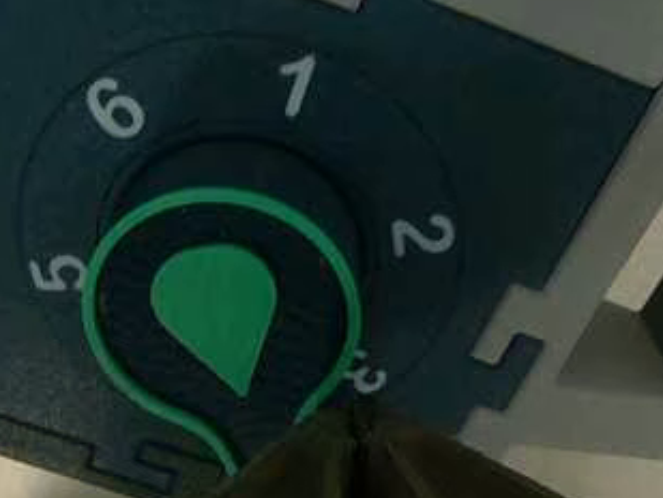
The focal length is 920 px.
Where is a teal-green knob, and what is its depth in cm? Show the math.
Pixel: (219, 314)
Endpoints: (110, 229), (333, 389)
Size in pixels = sqrt((333 - 110)^2 + (389 - 229)^2) = 274 px
Physical size ≈ 4.0 cm
Distance from the camera = focal length * physical size / size in pixels = 920 * 4.0 / 274 = 13.4 cm
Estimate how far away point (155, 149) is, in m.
0.142
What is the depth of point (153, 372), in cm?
14.2
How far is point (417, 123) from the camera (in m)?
0.137
